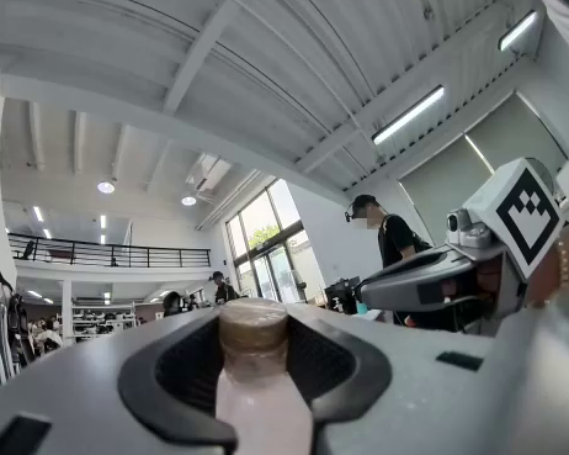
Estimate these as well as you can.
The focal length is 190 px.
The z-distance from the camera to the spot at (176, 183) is 6.2 meters.
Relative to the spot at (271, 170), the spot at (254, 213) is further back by 4.4 meters.
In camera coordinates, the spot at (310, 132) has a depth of 2.2 meters.
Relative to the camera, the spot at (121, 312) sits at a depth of 4.3 meters.
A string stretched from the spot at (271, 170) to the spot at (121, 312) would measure 6.4 meters.
